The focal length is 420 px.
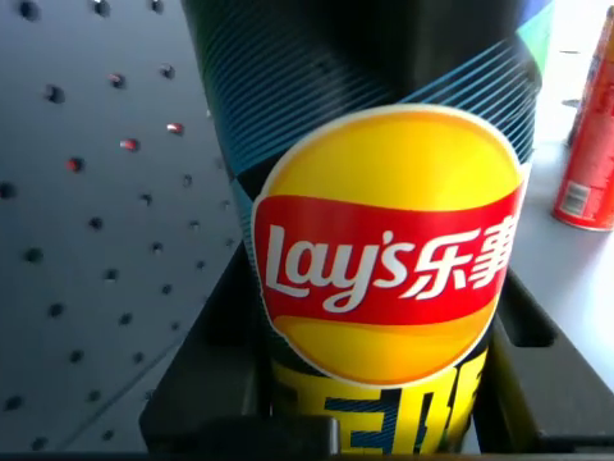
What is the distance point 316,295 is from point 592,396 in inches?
1.90

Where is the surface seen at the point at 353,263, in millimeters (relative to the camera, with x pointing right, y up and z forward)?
(7, -5, 59)

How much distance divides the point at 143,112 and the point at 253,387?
15.9cm

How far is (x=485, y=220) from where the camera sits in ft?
0.193

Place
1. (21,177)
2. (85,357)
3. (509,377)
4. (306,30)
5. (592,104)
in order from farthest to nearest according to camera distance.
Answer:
(592,104) > (85,357) > (21,177) > (509,377) > (306,30)

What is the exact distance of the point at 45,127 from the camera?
157mm

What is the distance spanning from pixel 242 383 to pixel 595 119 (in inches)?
17.58

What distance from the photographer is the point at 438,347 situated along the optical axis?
66 millimetres

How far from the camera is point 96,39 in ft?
0.546

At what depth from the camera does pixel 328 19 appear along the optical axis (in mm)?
48

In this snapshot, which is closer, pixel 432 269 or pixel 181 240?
pixel 432 269

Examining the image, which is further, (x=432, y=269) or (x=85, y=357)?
(x=85, y=357)

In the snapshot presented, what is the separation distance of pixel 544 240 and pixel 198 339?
432 mm

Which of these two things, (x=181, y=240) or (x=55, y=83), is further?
(x=181, y=240)

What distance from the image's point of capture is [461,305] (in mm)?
64

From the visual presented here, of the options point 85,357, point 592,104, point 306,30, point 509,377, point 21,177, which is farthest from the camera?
point 592,104

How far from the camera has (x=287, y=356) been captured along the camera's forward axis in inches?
2.83

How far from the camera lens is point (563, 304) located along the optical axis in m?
0.328

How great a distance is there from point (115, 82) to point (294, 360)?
15.5cm

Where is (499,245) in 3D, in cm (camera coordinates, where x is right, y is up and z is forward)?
(3.0, -0.2, 6.3)

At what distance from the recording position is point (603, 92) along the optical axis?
1.223 ft

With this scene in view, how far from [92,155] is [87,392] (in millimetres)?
110

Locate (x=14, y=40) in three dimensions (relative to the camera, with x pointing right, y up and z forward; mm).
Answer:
(-97, 63, 143)
